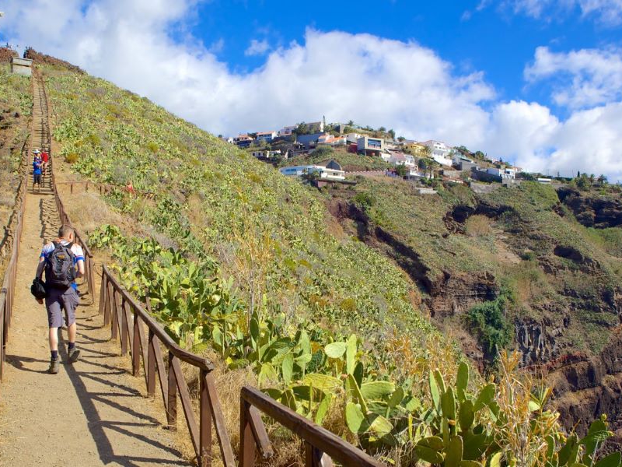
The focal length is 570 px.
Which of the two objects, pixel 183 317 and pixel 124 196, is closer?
pixel 183 317

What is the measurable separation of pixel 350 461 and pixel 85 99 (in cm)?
4043

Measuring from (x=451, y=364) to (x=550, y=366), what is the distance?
49.2m

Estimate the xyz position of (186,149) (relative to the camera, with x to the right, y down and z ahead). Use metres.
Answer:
(-7.18, -4.84, 32.83)

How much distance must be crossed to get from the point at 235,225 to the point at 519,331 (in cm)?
4072

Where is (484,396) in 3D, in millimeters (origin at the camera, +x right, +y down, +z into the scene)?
(1056, 990, 3444)

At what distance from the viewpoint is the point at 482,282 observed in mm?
53924

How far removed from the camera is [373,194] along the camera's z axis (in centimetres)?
6233

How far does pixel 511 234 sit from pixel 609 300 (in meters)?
14.1

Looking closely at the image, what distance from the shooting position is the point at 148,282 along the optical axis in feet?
30.5

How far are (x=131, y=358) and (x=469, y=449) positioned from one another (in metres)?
4.30

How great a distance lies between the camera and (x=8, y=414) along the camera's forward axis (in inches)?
198

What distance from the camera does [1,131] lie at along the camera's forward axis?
27.5 m

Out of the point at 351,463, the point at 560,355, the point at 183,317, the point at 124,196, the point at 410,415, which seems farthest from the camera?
the point at 560,355

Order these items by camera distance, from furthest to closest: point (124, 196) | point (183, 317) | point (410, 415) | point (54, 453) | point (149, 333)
point (124, 196) > point (183, 317) > point (149, 333) > point (54, 453) > point (410, 415)

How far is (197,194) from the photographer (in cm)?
2367

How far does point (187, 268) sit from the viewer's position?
9.50 meters

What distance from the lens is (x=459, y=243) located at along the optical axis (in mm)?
60894

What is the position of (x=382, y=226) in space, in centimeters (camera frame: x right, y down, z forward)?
(696, -64, 5482)

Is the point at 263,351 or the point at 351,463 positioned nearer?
the point at 351,463

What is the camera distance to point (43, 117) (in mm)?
29679

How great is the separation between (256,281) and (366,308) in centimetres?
1402

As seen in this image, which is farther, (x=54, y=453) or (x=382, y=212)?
(x=382, y=212)
